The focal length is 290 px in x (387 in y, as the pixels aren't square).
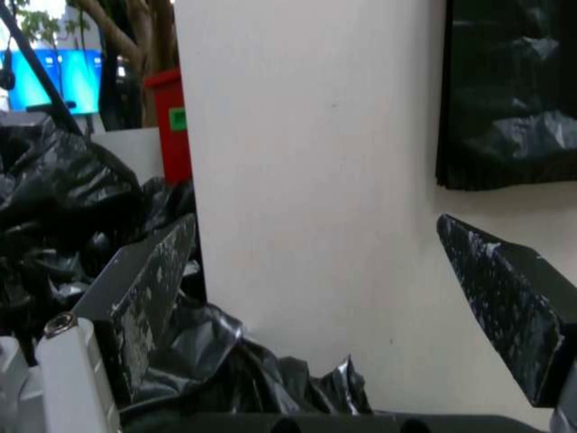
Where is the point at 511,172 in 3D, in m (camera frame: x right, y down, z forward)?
(0.302, -0.046, 0.395)

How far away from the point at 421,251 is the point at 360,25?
29.1cm

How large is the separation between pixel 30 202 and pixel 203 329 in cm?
35.8

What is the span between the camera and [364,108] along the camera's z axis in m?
0.473

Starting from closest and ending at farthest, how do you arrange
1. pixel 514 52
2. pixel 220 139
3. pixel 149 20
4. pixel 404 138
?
pixel 514 52 → pixel 404 138 → pixel 220 139 → pixel 149 20

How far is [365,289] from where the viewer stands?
0.529 m

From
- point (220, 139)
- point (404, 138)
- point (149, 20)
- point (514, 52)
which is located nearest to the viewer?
point (514, 52)

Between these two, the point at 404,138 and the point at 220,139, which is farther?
the point at 220,139

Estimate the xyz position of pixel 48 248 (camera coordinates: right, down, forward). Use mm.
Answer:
(-450, 43, 547)

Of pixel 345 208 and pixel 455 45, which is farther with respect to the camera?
pixel 345 208

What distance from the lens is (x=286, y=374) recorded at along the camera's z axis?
0.434m

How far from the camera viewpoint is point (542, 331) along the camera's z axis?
74 millimetres

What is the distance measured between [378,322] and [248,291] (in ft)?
0.825

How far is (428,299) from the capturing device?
50.7cm

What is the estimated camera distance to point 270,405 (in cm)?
35.9

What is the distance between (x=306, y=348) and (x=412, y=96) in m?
0.390

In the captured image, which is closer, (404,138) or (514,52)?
(514,52)

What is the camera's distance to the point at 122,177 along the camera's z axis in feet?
1.980

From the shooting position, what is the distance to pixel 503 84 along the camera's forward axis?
376 mm

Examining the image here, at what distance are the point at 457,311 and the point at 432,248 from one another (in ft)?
0.310

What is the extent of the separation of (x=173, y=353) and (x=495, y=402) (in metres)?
0.548

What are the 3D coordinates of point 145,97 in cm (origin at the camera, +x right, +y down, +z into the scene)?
(-45.1, -28.5, 92.0)

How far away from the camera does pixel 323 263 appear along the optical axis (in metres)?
0.538
